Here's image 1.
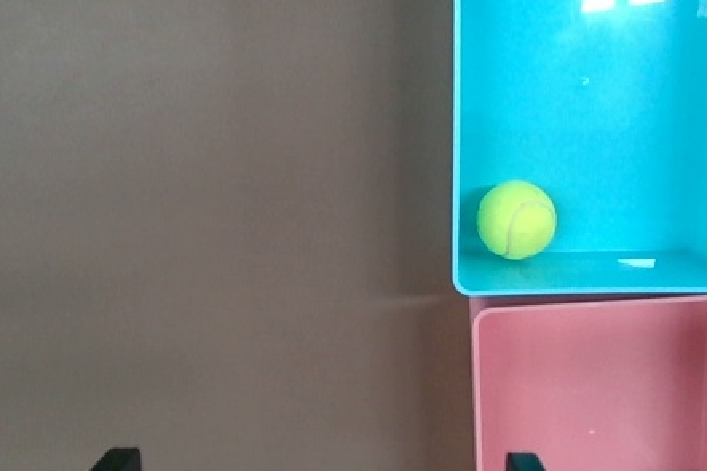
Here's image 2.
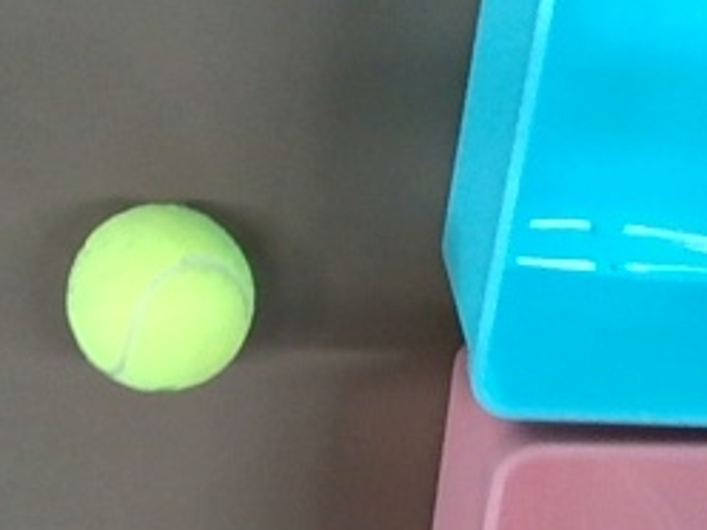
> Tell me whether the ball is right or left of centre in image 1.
Right.
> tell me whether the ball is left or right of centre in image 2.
Left.
